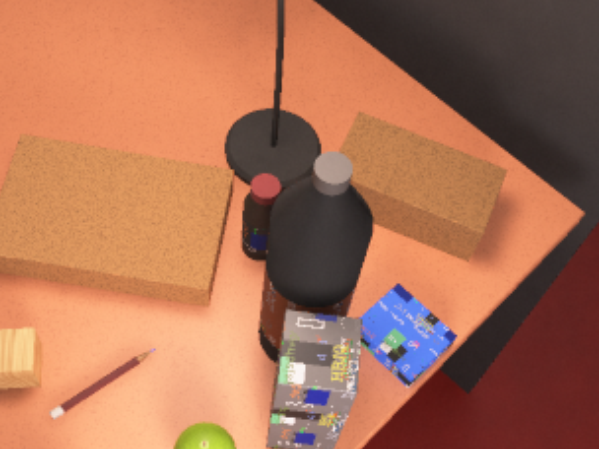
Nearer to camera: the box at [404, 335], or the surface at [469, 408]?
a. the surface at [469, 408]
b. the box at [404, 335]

b

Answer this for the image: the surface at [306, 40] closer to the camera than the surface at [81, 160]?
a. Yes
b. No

b

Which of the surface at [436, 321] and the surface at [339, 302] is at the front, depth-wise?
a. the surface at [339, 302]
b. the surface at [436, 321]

a

